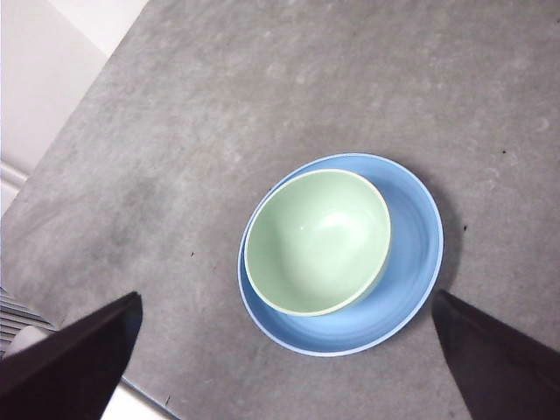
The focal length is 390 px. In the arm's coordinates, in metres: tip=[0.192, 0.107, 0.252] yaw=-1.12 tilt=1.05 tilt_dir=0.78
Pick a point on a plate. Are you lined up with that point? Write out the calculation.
Plate: pixel (411, 263)
Spot straight below the gripper: (440, 405)
Offset right in the image ≈ 0.001 m
Offset up in the image ≈ 0.110 m
Image right, in the arm's axes = (cos(yaw), sin(yaw)) = (cos(-1.12), sin(-1.12)) = (0.436, -0.900)
Image up, in the arm's axes = (-sin(yaw), cos(yaw)) = (0.900, 0.436)
Move = offset right * image right + offset up * image up = 0.001 * (0.436, -0.900) + 0.110 * (0.900, 0.436) = (0.099, 0.047) m
New position = tip + move = (0.192, 0.107) + (0.099, 0.047) = (0.291, 0.154) m
Length of the move = sqrt(0.099^2 + 0.047^2) = 0.110 m
Lined up (within 0.02 m)? 0.110 >= 0.02, so no
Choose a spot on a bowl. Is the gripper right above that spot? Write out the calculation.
Bowl: pixel (317, 242)
Spot straight below the gripper: (440, 405)
Offset right in the image ≈ -0.085 m
Offset up in the image ≈ 0.150 m
Image right, in the arm's axes = (cos(yaw), sin(yaw)) = (cos(-1.12), sin(-1.12)) = (0.436, -0.900)
Image up, in the arm's axes = (-sin(yaw), cos(yaw)) = (0.900, 0.436)
Move = offset right * image right + offset up * image up = -0.085 * (0.436, -0.900) + 0.150 * (0.900, 0.436) = (0.098, 0.142) m
New position = tip + move = (0.192, 0.107) + (0.098, 0.142) = (0.290, 0.249) m
Length of the move = sqrt(0.098^2 + 0.142^2) = 0.173 m
Lined up (within 0.02 m)? 0.173 >= 0.02, so no
